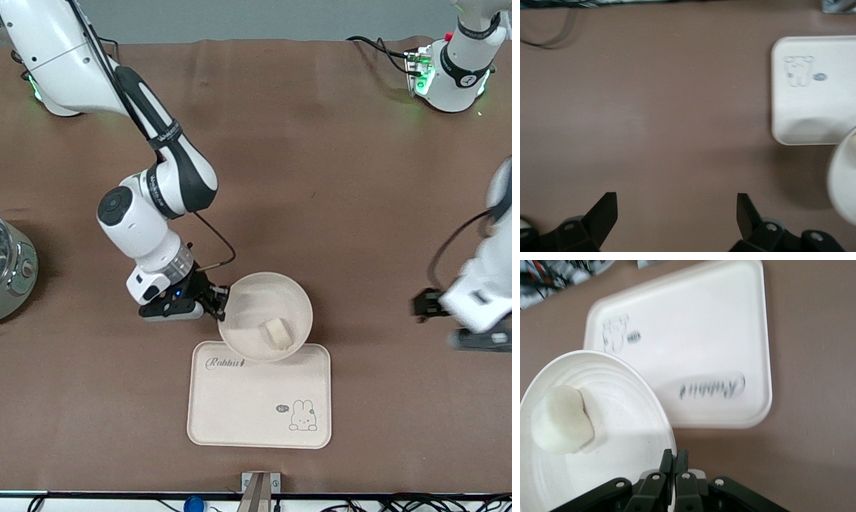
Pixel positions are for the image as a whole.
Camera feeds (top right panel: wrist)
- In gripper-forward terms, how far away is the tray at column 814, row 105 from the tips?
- 267 millimeters
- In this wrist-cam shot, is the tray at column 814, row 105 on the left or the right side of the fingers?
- Right
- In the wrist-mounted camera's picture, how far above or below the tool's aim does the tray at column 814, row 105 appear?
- Up by 87 millimeters
